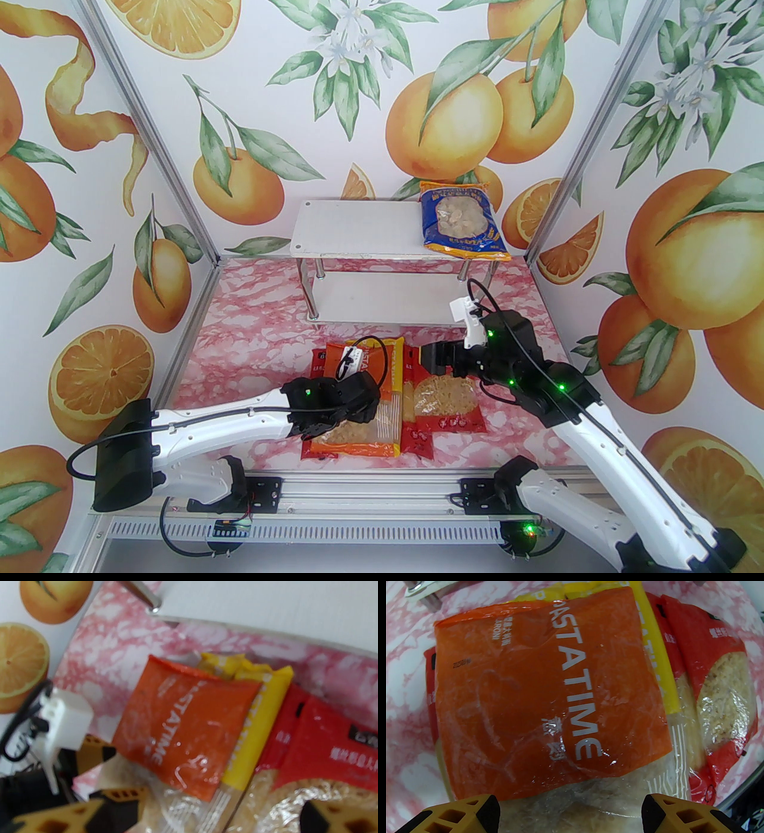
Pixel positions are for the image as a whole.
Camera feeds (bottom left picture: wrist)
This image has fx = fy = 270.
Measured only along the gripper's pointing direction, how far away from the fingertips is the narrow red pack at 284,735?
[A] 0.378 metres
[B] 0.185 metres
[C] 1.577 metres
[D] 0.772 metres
[B] 0.185 metres
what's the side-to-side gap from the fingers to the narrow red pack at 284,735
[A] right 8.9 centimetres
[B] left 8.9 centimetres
[A] right 8.9 centimetres
